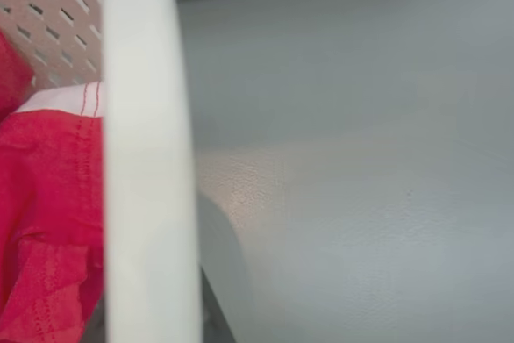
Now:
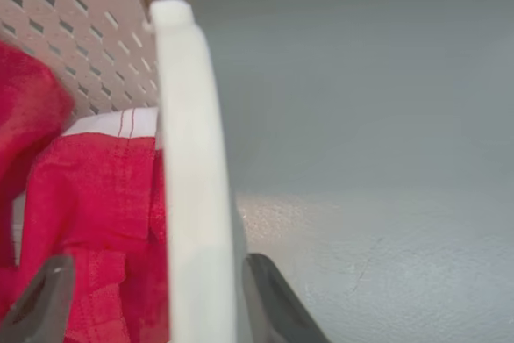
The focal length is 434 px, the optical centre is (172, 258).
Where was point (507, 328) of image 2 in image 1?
out of view
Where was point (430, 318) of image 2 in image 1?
[439, 280]
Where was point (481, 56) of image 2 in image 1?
out of view
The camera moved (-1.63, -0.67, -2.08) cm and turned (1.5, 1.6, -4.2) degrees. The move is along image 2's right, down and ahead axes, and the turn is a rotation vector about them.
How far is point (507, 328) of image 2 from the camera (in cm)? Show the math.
In image 1: out of view, so can't triangulate
Depth by eye ≈ 20.9 cm
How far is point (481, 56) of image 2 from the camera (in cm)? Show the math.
In image 1: out of view, so can't triangulate
Depth by eye ≈ 21.8 cm
